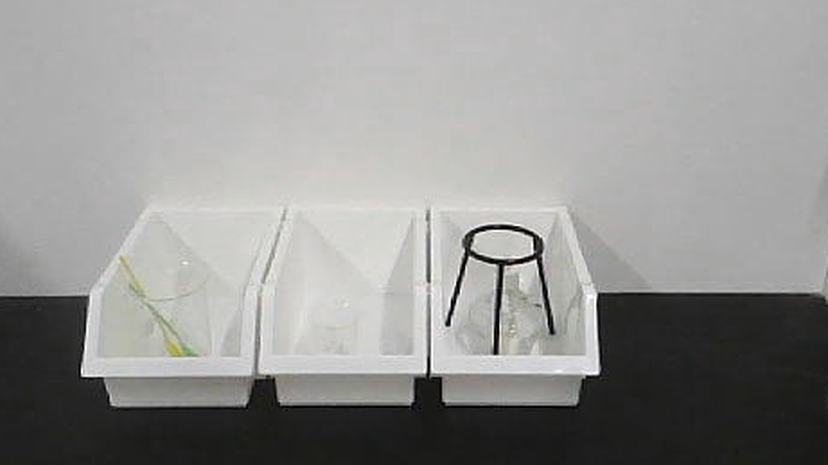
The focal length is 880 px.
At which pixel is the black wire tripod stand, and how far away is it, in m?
(469, 234), 0.989 m
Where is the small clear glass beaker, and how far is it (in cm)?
(334, 318), 97.0 cm
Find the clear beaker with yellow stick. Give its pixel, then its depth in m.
(176, 307), 0.990 m
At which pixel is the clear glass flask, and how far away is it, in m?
(523, 331), 0.920 m
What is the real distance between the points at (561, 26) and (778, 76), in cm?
24.2
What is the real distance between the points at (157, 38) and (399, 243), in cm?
33.8
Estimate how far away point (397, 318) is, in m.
0.985
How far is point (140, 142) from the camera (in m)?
0.956
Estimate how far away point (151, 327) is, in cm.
89.3
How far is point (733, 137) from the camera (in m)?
0.964
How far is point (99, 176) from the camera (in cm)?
97.5
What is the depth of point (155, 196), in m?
0.981
